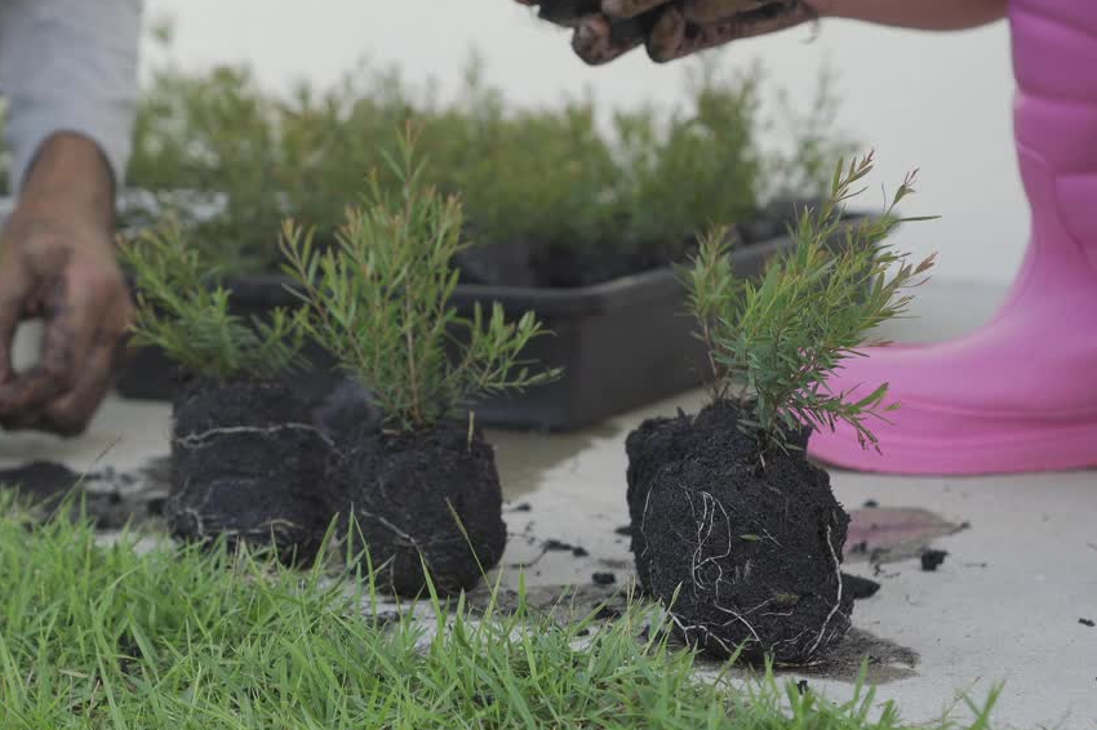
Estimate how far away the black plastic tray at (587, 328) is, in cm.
107.0
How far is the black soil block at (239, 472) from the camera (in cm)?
84.6
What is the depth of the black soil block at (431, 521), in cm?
79.2
